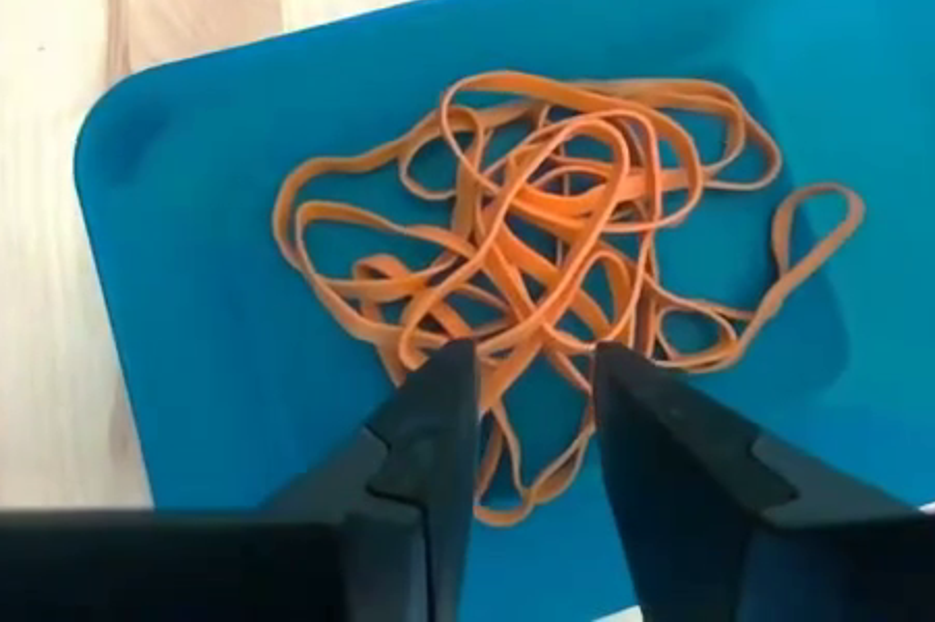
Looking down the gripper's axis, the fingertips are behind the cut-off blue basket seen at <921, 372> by 53 mm.
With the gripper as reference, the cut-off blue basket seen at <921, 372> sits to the right.
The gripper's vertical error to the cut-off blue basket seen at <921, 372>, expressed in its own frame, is 33 mm down.
